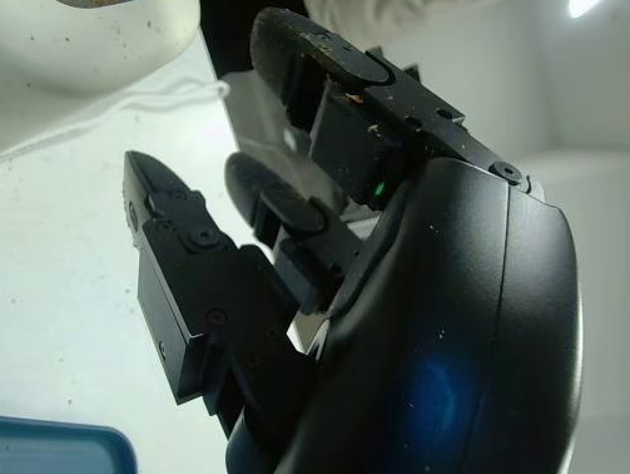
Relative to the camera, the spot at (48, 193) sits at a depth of 0.25 m.
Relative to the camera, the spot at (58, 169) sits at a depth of 0.26 m.
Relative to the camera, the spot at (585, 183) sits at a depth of 1.81 m.
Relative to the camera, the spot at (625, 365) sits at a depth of 1.81 m.
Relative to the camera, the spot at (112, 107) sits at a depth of 0.32 m.
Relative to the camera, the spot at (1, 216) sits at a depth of 0.22 m.
